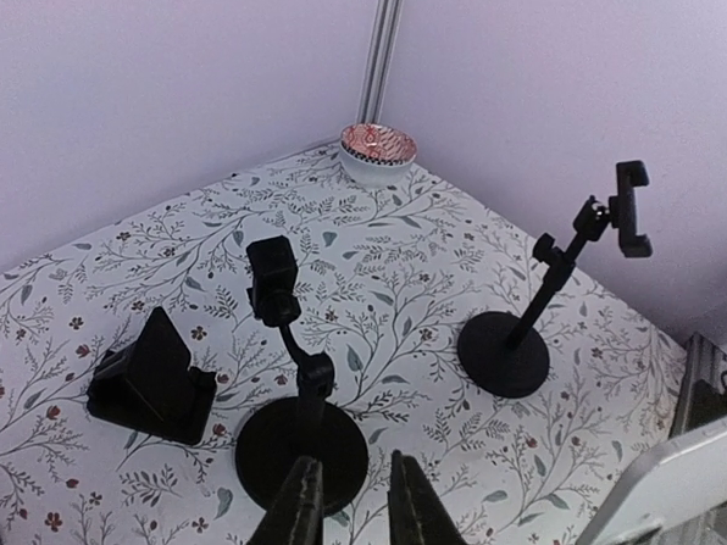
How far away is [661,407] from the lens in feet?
1.381

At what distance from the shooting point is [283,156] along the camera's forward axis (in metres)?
0.700

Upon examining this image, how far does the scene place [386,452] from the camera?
347mm

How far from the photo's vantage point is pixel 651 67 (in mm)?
432

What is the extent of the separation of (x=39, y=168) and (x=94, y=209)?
4.04 inches

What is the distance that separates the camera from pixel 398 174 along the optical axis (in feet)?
1.991

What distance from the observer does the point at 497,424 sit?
1.257 ft

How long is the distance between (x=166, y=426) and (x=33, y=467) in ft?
0.451

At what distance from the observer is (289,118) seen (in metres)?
0.658

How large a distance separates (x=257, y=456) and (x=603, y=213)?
344 mm

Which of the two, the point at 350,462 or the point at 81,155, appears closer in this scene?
the point at 350,462

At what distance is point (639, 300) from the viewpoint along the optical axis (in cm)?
59.3

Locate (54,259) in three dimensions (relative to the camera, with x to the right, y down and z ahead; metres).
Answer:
(-0.389, -0.014, 0.424)

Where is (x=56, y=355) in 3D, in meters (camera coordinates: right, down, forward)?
(-0.312, 0.087, 0.340)

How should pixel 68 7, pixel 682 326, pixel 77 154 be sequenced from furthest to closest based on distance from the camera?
pixel 682 326
pixel 77 154
pixel 68 7

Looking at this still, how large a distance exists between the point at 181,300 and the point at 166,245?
0.315ft

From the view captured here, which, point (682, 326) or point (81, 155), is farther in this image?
point (682, 326)

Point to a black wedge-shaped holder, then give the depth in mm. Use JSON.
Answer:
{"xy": [151, 377], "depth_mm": 274}
